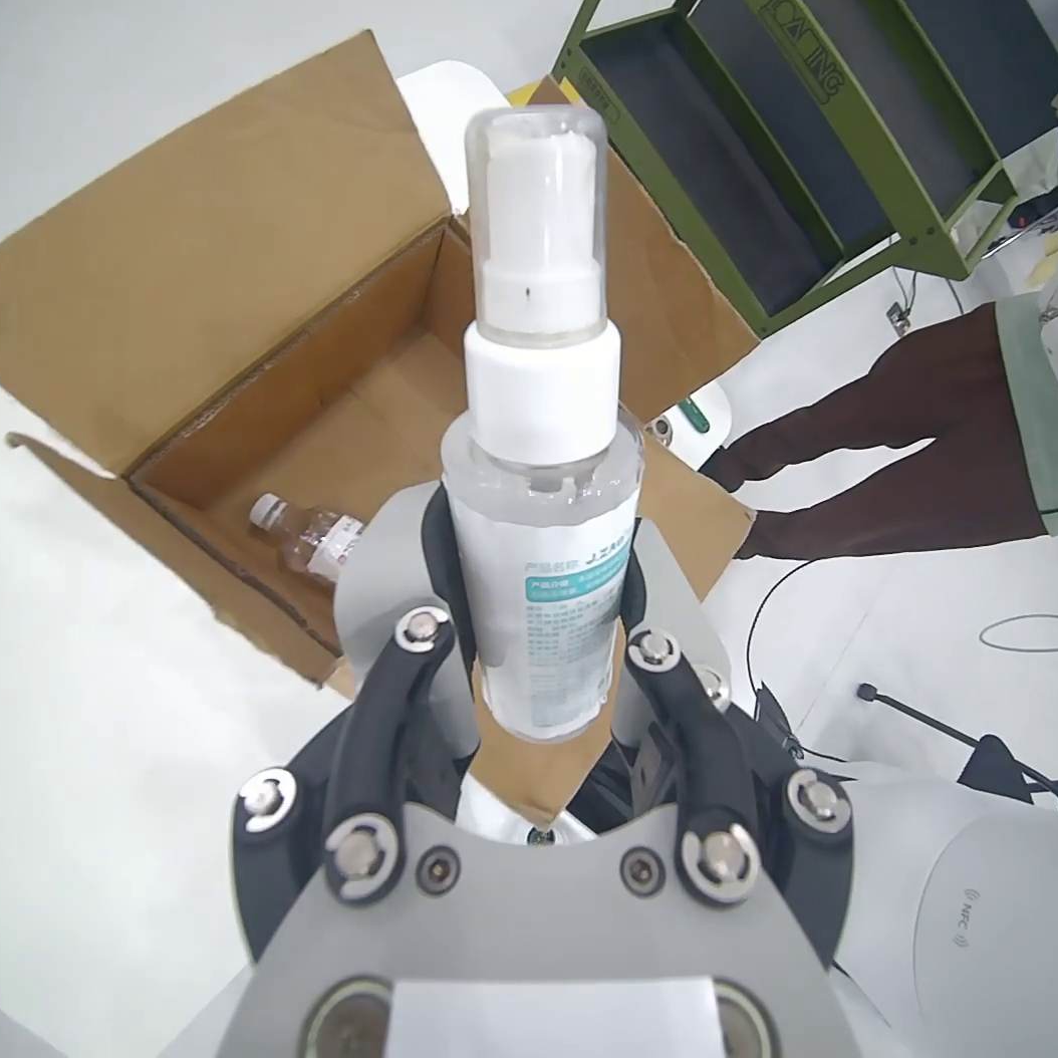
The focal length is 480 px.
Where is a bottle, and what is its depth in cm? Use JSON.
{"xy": [543, 460], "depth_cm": 9.0}
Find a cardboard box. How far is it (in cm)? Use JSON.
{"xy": [248, 312], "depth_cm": 29.6}
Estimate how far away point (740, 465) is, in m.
1.30
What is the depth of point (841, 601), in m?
1.63
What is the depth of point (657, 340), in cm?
36.5
